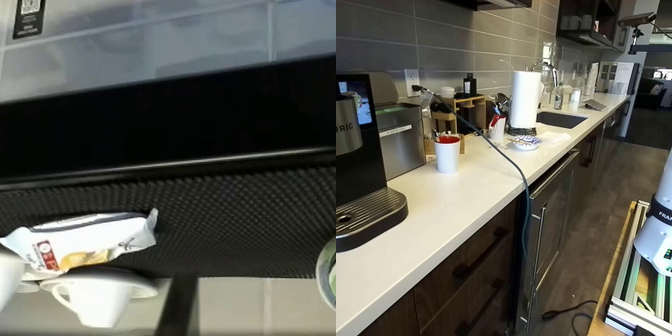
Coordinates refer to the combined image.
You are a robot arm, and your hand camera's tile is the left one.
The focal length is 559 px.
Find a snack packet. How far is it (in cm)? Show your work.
Position in the image: (85, 241)
Opposite edges: (18, 255), (153, 229)
Apparent size = √((153 - 18)² + (255 - 229)²) = 137 px
Actual size ≈ 8.7 cm
Depth = focal length × actual size / apparent size = 559 × 8.7 / 137 = 35.5 cm
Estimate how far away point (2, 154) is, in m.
0.31
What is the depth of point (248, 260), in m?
0.50
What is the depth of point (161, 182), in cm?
28.9
